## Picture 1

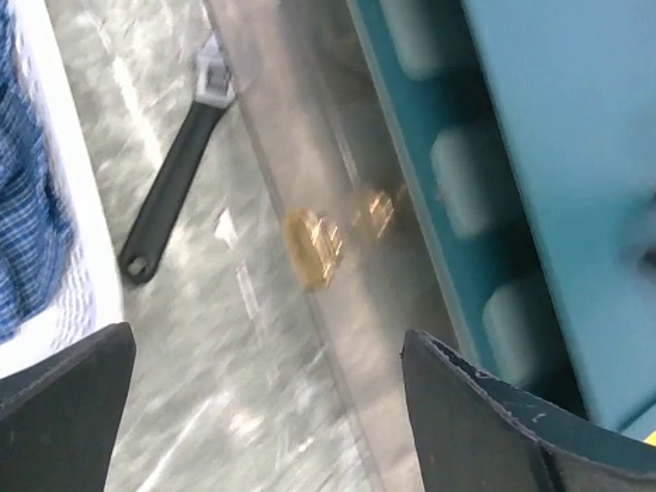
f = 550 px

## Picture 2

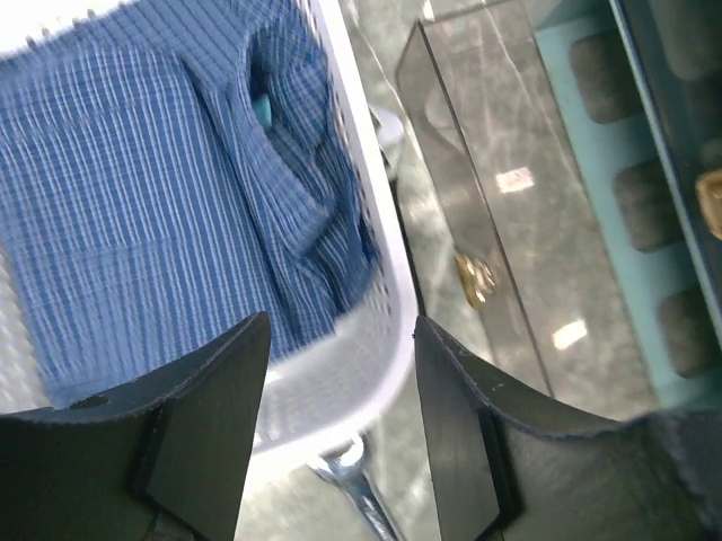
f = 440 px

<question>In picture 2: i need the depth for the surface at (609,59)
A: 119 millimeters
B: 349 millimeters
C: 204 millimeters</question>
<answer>B</answer>
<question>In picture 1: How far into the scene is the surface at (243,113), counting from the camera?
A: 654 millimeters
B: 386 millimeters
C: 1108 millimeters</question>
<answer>B</answer>
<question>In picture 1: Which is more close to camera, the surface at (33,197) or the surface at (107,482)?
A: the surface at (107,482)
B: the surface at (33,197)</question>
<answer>B</answer>
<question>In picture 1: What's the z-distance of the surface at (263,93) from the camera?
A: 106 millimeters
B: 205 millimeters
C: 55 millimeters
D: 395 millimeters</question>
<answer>D</answer>
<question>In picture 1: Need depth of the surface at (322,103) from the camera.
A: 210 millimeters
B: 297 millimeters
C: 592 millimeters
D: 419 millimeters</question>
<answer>D</answer>
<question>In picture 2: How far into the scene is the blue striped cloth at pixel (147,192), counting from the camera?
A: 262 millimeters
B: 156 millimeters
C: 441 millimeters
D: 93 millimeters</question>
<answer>A</answer>
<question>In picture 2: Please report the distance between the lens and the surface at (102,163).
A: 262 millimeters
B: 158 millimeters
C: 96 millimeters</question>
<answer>A</answer>
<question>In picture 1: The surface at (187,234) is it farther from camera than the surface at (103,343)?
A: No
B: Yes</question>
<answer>B</answer>
